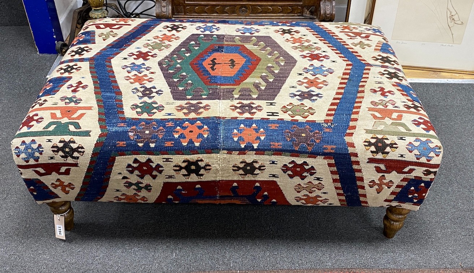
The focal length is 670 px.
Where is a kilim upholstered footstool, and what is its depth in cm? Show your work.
Location: (227, 118)
Endpoints: (25, 118), (433, 127)
Span in the image = sqrt((433 - 25)^2 + (127 - 118)^2) = 408 px
Physical span: about 116.2 cm
Distance = focal length * physical span / span in the image = 670 * 116.2 / 408 = 190.8 cm
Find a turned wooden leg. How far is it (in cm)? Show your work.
Location: (393, 220)
Endpoints: (385, 236), (401, 207)
Span in the image = sqrt((401 - 385)^2 + (236 - 207)^2) = 33 px
Physical span: about 9.8 cm
Distance = focal length * physical span / span in the image = 670 * 9.8 / 33 = 199.0 cm
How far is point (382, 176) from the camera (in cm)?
184.7
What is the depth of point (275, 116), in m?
1.896
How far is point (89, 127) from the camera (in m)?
1.837
